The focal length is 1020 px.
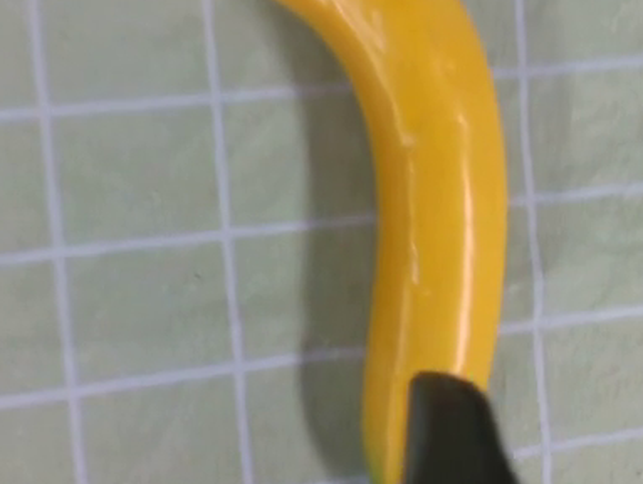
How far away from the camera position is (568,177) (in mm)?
321

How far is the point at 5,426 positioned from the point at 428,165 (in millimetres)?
137

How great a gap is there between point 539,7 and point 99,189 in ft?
0.471

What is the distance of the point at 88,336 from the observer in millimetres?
283

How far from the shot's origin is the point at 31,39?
0.275 meters

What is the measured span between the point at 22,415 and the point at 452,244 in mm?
128

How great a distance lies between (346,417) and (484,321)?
0.054 meters

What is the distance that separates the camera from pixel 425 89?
27.4 centimetres

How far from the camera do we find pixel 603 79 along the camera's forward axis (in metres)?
0.322

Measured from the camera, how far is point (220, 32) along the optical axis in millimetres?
289

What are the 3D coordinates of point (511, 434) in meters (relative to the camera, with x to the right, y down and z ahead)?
(0.059, 0.060, 0.321)

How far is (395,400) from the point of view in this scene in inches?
11.23

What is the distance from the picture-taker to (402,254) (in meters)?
0.284

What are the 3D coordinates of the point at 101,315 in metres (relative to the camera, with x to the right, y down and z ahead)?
(-0.062, 0.021, 0.284)

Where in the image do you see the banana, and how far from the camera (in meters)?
[423,163], 0.278 meters
